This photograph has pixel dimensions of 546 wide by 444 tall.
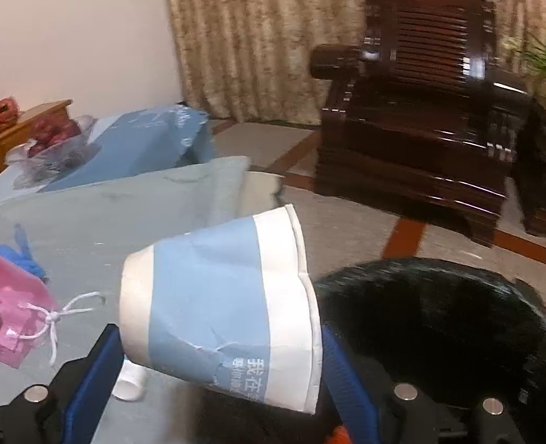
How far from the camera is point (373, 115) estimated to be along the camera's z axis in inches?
47.48

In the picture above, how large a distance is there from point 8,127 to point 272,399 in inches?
64.18

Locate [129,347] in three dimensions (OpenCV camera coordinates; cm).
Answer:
(-5.0, 4.5, 10.3)

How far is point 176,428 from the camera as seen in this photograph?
0.202 metres

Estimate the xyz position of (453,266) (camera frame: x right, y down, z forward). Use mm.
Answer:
(181, 40, 288)

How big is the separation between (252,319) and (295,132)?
6.862 ft

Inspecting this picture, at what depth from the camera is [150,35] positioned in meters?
2.058

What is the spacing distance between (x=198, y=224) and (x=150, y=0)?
241.7 centimetres

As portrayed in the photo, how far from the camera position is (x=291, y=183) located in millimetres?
1532

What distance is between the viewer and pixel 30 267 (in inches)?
12.35

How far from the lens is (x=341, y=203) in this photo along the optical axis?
4.477 feet

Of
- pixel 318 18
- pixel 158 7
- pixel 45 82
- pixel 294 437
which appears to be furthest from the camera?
pixel 158 7

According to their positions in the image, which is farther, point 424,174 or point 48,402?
point 424,174

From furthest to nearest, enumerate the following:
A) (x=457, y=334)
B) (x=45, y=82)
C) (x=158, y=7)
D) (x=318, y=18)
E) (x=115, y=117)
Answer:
(x=158, y=7), (x=318, y=18), (x=45, y=82), (x=115, y=117), (x=457, y=334)

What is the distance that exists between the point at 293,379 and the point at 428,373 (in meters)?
0.288

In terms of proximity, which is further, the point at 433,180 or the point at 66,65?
the point at 66,65

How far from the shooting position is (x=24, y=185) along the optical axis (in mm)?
647

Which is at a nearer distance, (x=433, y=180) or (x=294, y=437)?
(x=294, y=437)

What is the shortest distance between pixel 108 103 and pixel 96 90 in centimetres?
13.7

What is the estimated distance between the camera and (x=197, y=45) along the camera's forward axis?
2.205 meters

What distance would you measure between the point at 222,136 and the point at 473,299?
2059mm

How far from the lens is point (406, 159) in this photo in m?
1.123

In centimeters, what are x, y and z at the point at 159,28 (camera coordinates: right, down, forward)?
(-81.0, -152.0, 210.5)
